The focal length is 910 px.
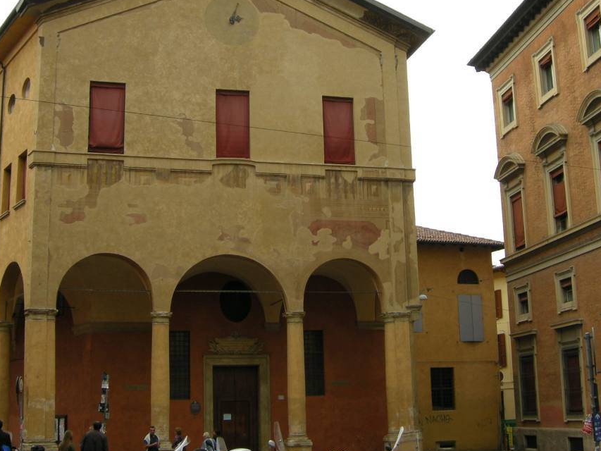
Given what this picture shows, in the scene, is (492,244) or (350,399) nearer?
(350,399)

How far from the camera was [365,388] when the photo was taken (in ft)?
89.4

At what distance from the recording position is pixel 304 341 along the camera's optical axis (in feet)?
88.5

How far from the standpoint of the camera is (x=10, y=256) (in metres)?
24.1

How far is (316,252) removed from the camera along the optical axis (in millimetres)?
23796

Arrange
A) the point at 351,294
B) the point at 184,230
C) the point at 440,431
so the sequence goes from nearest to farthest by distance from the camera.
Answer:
the point at 184,230 → the point at 351,294 → the point at 440,431

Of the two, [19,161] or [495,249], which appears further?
[495,249]

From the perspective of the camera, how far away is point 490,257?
37501 mm

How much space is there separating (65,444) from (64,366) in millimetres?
9217

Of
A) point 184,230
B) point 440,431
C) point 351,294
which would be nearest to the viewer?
point 184,230

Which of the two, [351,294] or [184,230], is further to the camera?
[351,294]

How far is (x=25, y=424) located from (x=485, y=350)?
66.0 ft

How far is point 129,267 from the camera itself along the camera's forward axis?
24.5 m

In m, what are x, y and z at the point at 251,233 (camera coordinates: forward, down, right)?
(23.43, 0.21, -1.26)

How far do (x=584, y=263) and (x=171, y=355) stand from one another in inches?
507

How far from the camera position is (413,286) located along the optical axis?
79.6 feet

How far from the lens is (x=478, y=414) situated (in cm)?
3529

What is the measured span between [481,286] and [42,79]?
2046 centimetres

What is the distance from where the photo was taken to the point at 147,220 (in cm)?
2295

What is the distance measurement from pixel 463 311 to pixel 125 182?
17663mm

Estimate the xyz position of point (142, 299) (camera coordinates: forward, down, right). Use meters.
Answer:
(26.07, 2.10, -4.45)

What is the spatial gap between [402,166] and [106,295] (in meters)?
8.97

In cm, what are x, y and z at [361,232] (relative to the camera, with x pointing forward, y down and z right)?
(2414, 20, 160)
